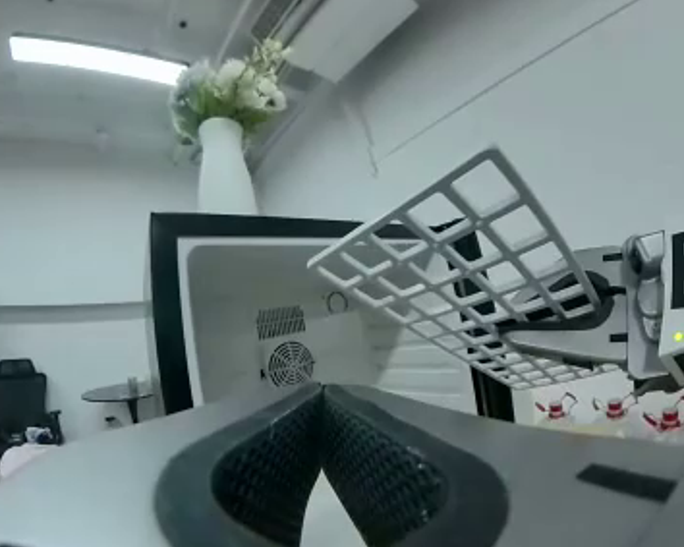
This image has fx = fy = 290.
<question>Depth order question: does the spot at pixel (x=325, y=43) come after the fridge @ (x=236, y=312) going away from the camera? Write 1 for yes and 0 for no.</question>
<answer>1</answer>
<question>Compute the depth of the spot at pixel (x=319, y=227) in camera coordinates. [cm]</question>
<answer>~30.9 centimetres</answer>
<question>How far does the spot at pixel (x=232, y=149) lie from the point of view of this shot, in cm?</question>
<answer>~42.7 centimetres</answer>
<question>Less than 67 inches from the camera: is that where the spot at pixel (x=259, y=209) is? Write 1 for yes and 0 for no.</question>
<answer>0</answer>
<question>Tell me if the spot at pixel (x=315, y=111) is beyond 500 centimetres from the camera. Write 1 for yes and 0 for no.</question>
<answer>0</answer>
